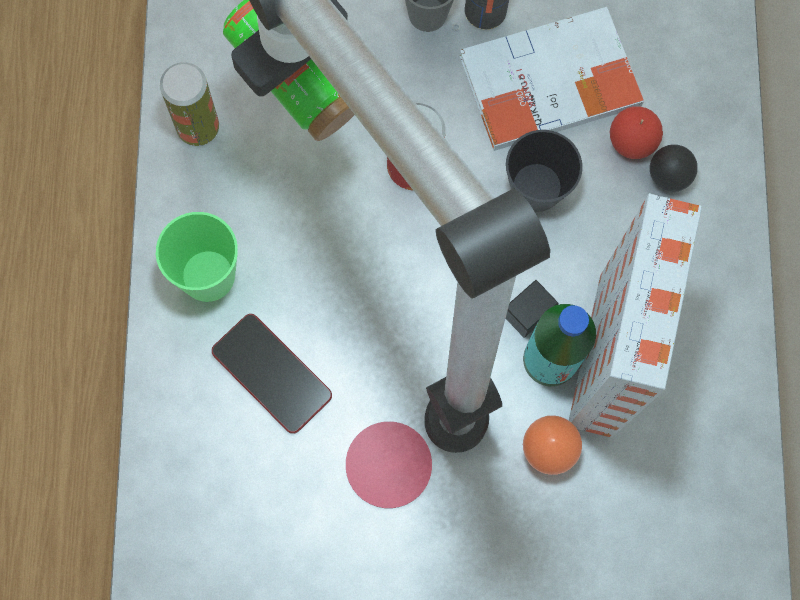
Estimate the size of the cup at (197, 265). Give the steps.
True size ≈ 9.8 cm
Endpoints: (197, 212), (197, 299)
Size in the image = 299 - 212 = 87 px
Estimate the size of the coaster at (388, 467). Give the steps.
True size ≈ 9.8 cm
Endpoints: (388, 421), (388, 507)
Size in the image = 507 - 421 = 86 px
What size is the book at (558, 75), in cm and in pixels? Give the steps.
True size ≈ 19.6 cm
Endpoints: (475, 100), (625, 55)
Size in the image = sqrt((625 - 475)^2 + (100 - 55)^2) = 157 px
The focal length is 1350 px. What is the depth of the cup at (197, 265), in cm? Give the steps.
Distance from the camera = focal length * true size / size in the image = 1350 * 9.8 / 87 = 152.1 cm
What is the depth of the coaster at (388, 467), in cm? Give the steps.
Distance from the camera = focal length * true size / size in the image = 1350 * 9.8 / 86 = 153.8 cm
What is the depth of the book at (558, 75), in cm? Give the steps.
Distance from the camera = focal length * true size / size in the image = 1350 * 19.6 / 157 = 168.5 cm
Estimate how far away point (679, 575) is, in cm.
153.0
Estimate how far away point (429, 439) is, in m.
1.564
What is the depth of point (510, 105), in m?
1.650
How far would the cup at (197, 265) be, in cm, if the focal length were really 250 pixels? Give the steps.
Distance from the camera = focal length * true size / size in the image = 250 * 9.8 / 87 = 28.2 cm
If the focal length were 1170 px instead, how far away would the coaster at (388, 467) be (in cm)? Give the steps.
Distance from the camera = focal length * true size / size in the image = 1170 * 9.8 / 86 = 133.3 cm
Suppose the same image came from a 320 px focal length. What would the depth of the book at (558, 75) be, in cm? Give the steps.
Distance from the camera = focal length * true size / size in the image = 320 * 19.6 / 157 = 39.9 cm
